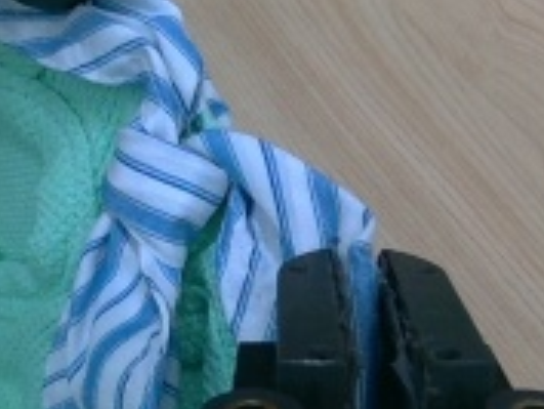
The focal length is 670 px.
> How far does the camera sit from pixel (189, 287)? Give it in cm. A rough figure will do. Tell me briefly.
10cm.
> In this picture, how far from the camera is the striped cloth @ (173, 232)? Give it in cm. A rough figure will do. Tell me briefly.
It's roughly 10cm from the lens.
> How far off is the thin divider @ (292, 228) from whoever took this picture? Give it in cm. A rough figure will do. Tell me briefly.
I don't see a thin divider.
